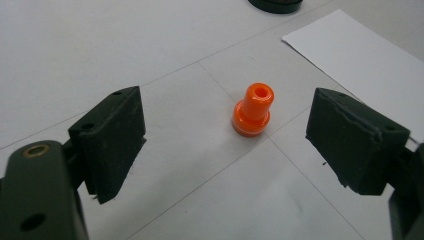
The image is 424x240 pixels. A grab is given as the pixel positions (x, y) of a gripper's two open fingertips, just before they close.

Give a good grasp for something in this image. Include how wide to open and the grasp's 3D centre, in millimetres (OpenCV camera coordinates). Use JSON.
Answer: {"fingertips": [[213, 139], [282, 95]], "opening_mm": 68, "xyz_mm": [28, -3, 158]}

